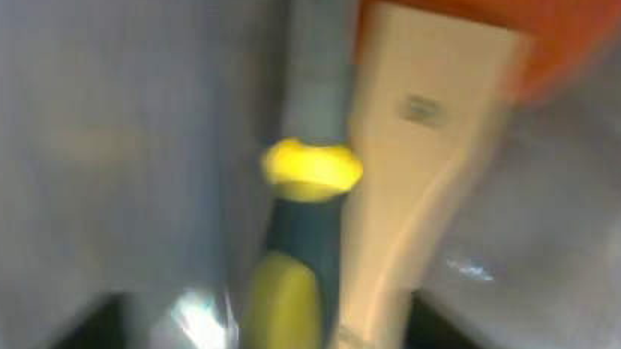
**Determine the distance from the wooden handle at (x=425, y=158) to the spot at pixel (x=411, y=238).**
26 millimetres.

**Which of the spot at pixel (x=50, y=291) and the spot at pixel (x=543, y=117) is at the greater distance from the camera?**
The spot at pixel (x=50, y=291).

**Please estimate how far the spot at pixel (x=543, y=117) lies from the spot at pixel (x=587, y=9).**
34 millimetres.

